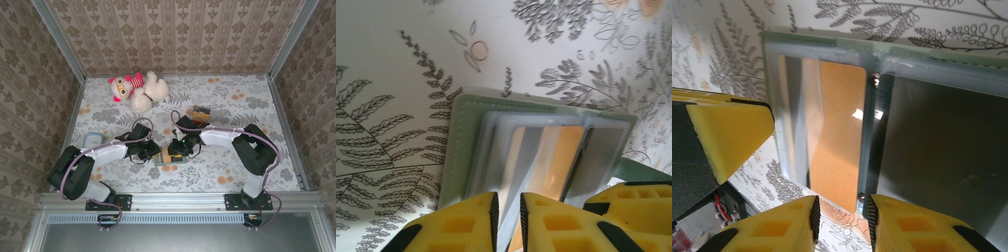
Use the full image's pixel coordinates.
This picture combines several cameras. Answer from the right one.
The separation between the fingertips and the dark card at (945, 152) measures 49 mm.
